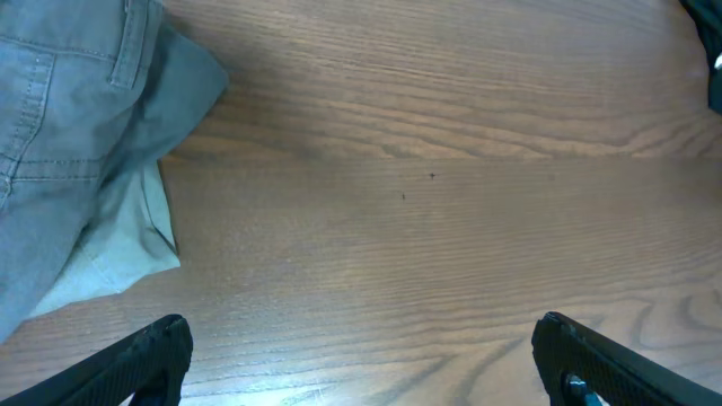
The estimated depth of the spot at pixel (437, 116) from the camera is 36.5 centimeters.
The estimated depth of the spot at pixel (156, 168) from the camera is 25.2 centimeters.
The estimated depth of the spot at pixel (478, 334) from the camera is 33.5 centimeters.
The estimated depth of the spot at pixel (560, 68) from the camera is 44.7 centimeters.
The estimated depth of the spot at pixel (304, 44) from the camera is 32.7 centimeters.
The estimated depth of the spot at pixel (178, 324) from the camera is 9.1 centimeters.
